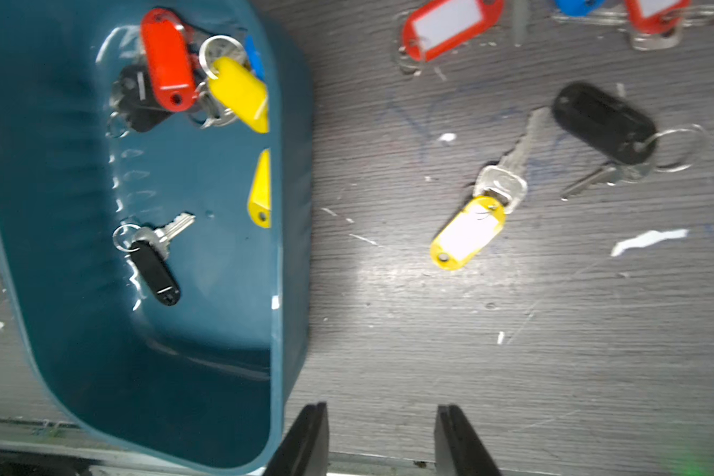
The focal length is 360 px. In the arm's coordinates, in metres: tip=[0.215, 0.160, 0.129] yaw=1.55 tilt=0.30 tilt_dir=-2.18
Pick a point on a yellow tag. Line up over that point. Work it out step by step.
Yellow tag: at (476, 225)
Going straight down, the gripper lands at: (446, 248)
Error right in the image ~ 0.015 m
Error up in the image ~ 0.014 m
Image right, in the arm's axes = (cos(yaw), sin(yaw)) = (cos(1.55), sin(1.55)) = (0.021, 1.000)
Image up, in the arm's axes = (-sin(yaw), cos(yaw)) = (-1.000, 0.021)
Move = error right * image right + error up * image up = 0.015 * (0.021, 1.000) + 0.014 * (-1.000, 0.021) = (-0.014, 0.015) m
Goal = tip + move = (0.215, 0.160) + (-0.014, 0.015) = (0.201, 0.175) m
Length of the move = sqrt((-0.014)**2 + 0.015**2) = 0.021 m
Lined up before moving (within 0.02 m)? 0.021 >= 0.02, so no
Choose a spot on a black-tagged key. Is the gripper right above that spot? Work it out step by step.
Black-tagged key: at (595, 115)
Going straight down, the gripper lands at: (446, 248)
Error right in the image ~ 0.065 m
Error up in the image ~ 0.068 m
Image right, in the arm's axes = (cos(yaw), sin(yaw)) = (cos(1.55), sin(1.55)) = (0.021, 1.000)
Image up, in the arm's axes = (-sin(yaw), cos(yaw)) = (-1.000, 0.021)
Move = error right * image right + error up * image up = 0.065 * (0.021, 1.000) + 0.068 * (-1.000, 0.021) = (-0.067, 0.066) m
Goal = tip + move = (0.215, 0.160) + (-0.067, 0.066) = (0.148, 0.226) m
Length of the move = sqrt((-0.067)**2 + 0.066**2) = 0.094 m
Lined up (within 0.02 m)? 0.094 >= 0.02, so no
